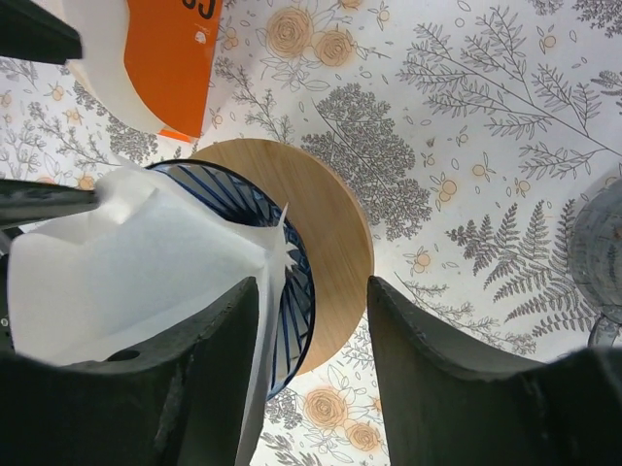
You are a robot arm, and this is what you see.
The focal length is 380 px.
Input: The blue ribbed dripper near [292, 282] is how far from the camera in cm?
Output: 16.0 cm
Input: Which is the more distant of the surface at [464, 169] and the surface at [281, 341]?
Output: the surface at [464, 169]
Input: If I'm looking through this camera, how far away is the round wooden collar near [335, 223] in cm?
Output: 17.0 cm
